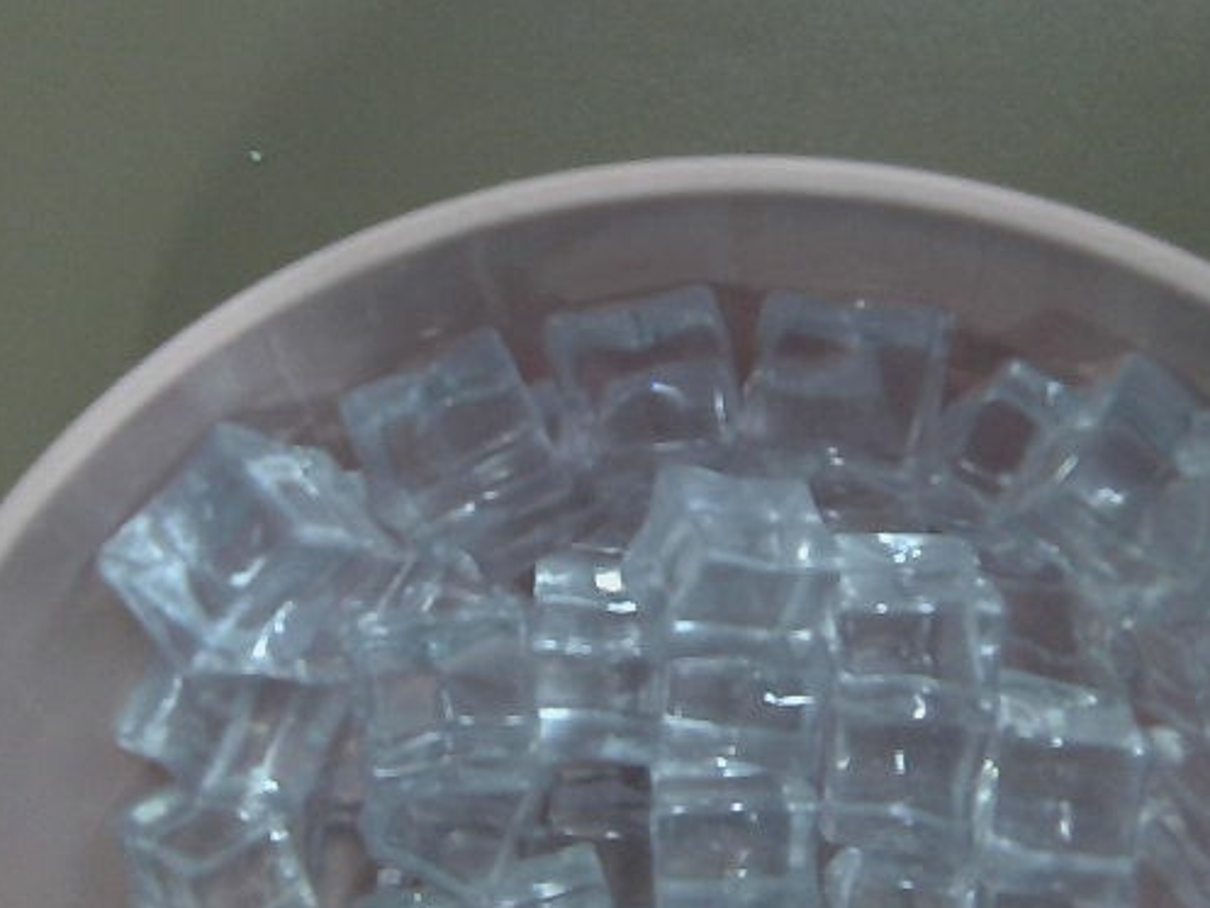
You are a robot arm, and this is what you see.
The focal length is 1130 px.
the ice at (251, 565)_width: 3 cm
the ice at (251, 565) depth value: 15 cm
